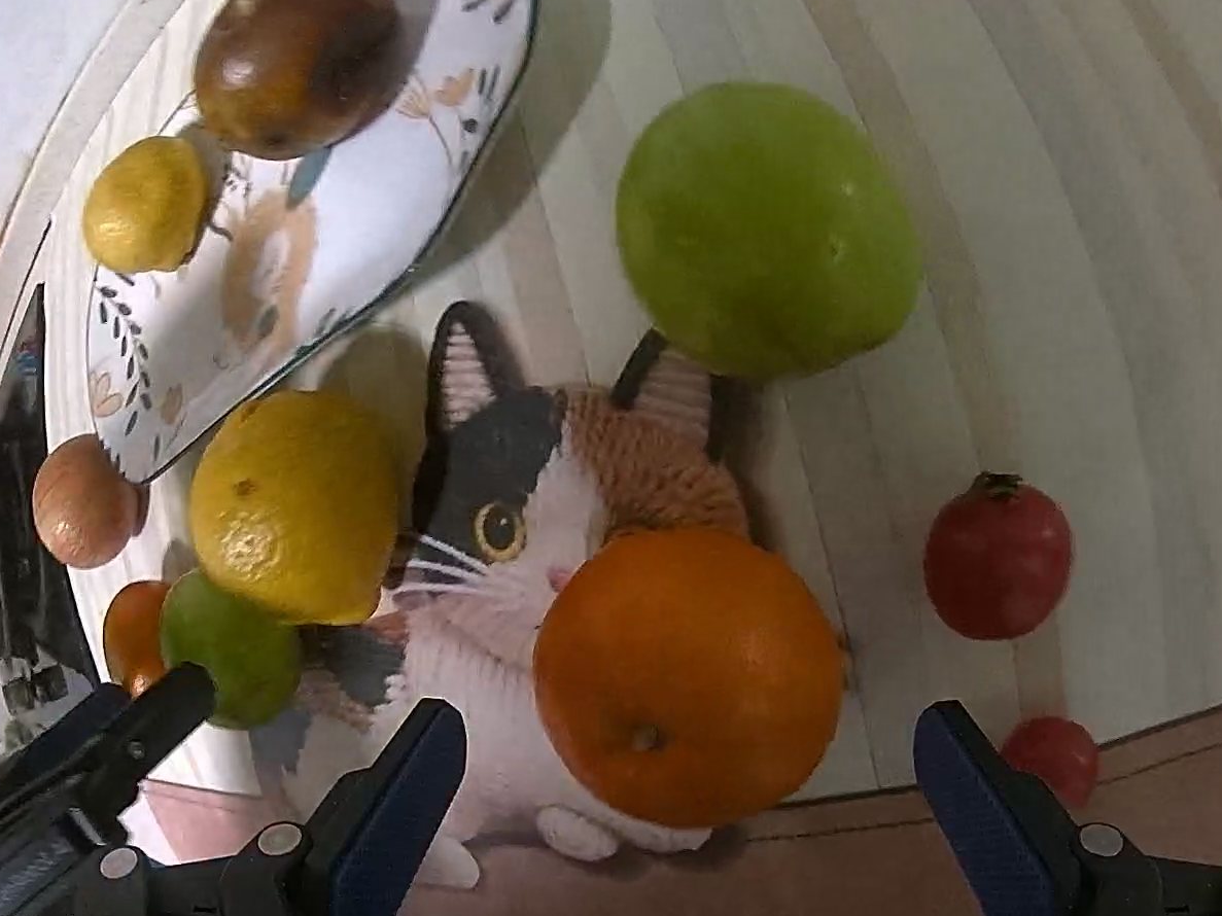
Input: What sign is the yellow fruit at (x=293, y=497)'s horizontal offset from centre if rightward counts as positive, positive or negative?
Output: negative
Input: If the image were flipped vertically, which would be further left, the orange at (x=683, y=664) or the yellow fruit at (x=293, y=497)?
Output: the yellow fruit
